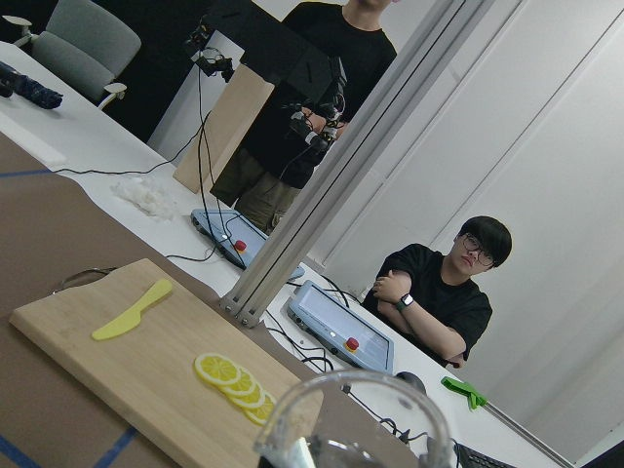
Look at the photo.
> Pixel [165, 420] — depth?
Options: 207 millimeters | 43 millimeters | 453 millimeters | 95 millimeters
453 millimeters
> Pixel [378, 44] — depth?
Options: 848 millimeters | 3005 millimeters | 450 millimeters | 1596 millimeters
1596 millimeters
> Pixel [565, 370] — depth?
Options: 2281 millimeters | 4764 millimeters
2281 millimeters
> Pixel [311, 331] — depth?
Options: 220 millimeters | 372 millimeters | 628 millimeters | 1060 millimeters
1060 millimeters
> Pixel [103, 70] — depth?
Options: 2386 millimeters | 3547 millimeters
2386 millimeters
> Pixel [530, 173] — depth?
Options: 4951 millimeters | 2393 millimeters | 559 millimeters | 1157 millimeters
2393 millimeters
